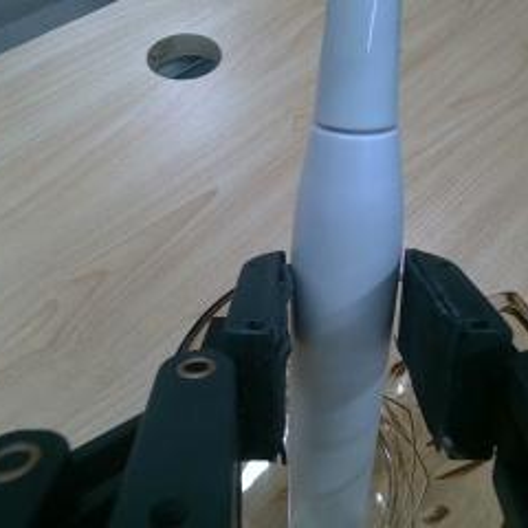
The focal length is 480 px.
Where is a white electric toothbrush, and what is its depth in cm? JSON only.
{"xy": [350, 196], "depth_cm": 8.4}
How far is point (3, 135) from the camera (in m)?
0.27
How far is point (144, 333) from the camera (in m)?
0.21
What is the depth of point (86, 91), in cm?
29.6
